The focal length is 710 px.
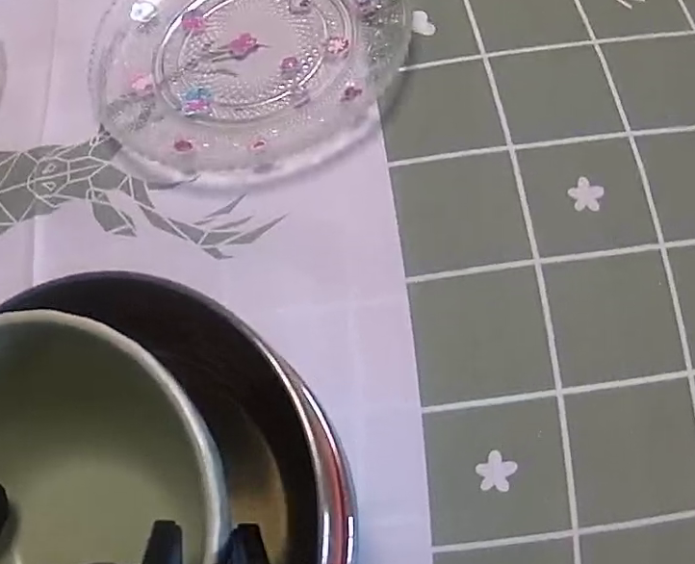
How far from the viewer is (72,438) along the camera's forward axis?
16.0 cm

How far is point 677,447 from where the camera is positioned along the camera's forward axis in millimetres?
227

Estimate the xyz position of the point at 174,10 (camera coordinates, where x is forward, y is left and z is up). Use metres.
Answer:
(0.331, 0.079, 0.136)

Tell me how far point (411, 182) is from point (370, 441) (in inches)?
3.93

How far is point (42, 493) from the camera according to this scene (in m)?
0.16

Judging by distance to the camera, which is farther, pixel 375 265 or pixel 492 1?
pixel 492 1

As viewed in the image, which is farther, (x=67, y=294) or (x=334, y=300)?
(x=334, y=300)

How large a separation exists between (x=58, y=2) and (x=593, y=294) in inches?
12.14

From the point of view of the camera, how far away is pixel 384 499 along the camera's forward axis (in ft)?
0.78

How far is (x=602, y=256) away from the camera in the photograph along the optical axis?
0.26m

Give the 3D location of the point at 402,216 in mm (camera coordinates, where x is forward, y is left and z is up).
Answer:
(272, -21, 25)

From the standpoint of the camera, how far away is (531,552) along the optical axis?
0.22 m

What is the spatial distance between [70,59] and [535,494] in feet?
0.96

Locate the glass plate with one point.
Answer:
[246, 47]

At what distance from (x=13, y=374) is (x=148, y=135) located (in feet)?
0.57

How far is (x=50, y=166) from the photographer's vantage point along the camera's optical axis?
311mm

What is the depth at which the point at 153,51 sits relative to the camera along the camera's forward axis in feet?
1.06

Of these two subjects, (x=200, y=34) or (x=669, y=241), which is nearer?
(x=669, y=241)
